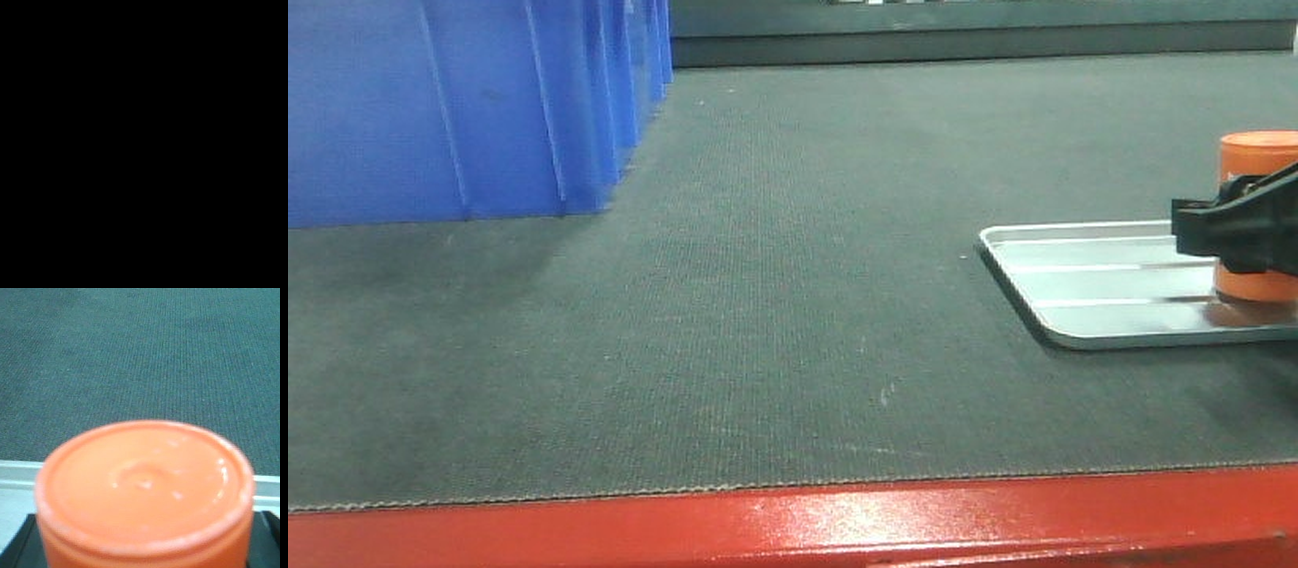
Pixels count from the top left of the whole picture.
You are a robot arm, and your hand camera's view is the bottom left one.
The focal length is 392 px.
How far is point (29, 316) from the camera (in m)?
0.346
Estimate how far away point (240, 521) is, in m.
0.071
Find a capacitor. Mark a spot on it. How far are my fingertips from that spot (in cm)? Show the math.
Where the fingertips would meet: at (145, 529), depth ≈ 12.0 cm
Capacitor: at (144, 493), depth ≈ 7.6 cm
Forward = object depth − fingertip depth = 7.6 − 12.0 = -4.4 cm
Right of the fingertips ≈ 0.0 cm
Down from the fingertips ≈ -1.8 cm
Straight-line distance = √(forward² + right² + down²) = √((-4.4)² + 0.0² + (-1.8)²) = 4.8 cm
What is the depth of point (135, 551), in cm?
6.5
